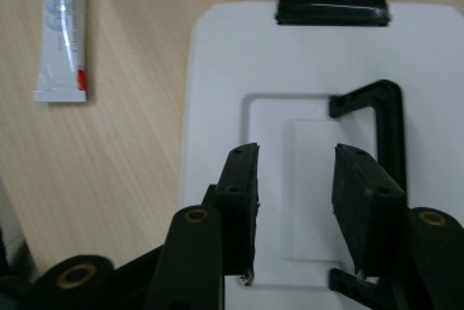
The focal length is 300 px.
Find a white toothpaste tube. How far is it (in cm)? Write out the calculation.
Position in the image: (62, 73)
Opposite edges: (43, 41), (82, 41)
Size in the image = 82 − 43 = 39 px
Actual size ≈ 2.5 cm
Distance = focal length × actual size / size in the image = 300 × 2.5 / 39 = 19.2 cm
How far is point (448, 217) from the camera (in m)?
0.07
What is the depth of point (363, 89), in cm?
14.8
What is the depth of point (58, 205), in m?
0.20
